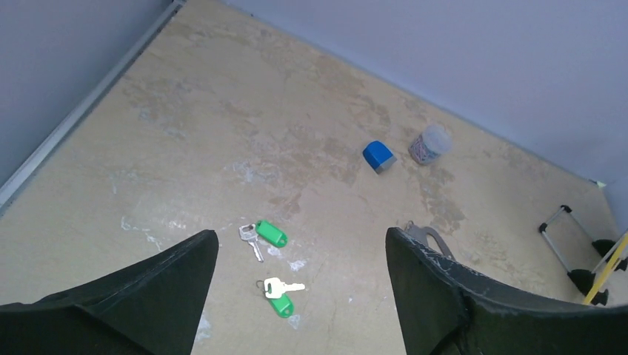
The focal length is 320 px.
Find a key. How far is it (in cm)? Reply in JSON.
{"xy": [275, 288], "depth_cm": 39.9}
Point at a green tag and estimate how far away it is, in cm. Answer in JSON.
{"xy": [269, 232], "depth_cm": 42.7}
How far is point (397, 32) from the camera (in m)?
0.636
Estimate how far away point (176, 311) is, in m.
0.104
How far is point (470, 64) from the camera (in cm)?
66.3
